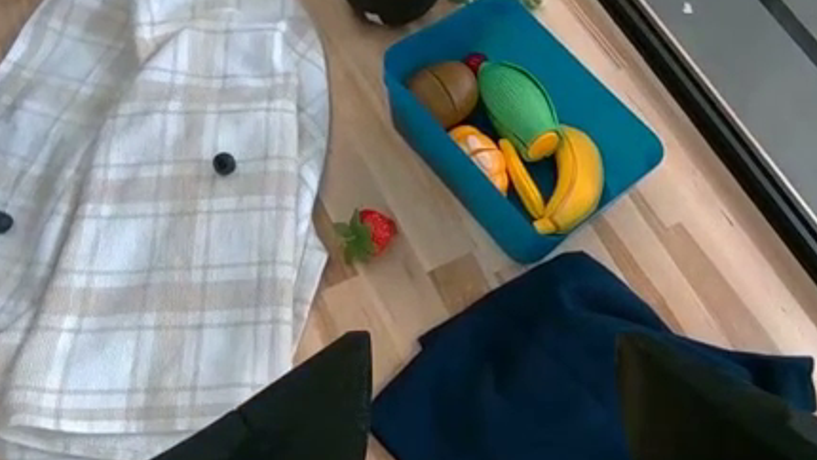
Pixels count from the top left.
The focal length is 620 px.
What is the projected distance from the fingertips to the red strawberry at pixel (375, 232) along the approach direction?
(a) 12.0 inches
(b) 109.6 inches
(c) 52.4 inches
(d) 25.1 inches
a
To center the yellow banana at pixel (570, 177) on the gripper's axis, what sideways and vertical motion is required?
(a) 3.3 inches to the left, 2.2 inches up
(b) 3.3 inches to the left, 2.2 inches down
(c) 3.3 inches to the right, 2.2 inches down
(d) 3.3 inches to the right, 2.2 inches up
c
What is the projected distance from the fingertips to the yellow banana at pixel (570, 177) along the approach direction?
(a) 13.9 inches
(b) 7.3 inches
a
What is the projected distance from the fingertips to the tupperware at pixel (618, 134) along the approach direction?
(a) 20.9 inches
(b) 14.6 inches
b
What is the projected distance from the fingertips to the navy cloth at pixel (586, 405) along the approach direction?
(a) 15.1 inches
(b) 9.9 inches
b
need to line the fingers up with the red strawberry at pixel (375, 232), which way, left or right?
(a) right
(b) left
b
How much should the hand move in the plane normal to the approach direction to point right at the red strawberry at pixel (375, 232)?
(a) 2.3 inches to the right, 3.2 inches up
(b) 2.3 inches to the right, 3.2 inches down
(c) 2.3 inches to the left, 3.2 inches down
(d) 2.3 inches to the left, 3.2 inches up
c
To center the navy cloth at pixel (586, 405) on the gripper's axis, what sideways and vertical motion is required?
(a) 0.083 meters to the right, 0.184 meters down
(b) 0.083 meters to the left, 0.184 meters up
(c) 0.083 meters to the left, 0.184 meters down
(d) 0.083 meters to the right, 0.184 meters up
a
